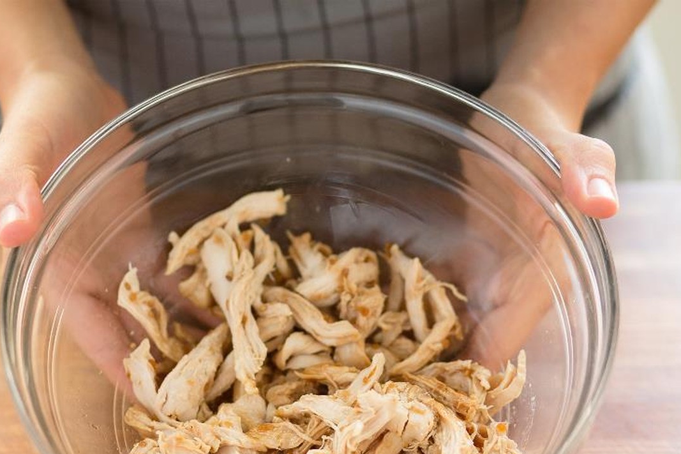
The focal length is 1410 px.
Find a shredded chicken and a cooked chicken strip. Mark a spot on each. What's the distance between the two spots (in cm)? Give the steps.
Shredded chicken: pixel (306, 400), depth ≈ 59.1 cm
Cooked chicken strip: pixel (244, 323), depth ≈ 62.1 cm
Offset in the image plane ≈ 4.2 cm
Depth offset = 62.1 − 59.1 = 3.0 cm
Total distance = √(offset in the image plane² + depth offset²) = √(4.2² + 3.0²) = 5.2 cm
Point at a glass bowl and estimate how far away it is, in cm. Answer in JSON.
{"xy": [338, 196], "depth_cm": 65.4}
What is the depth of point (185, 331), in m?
0.643
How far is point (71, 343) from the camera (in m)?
0.609
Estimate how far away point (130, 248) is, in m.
0.638
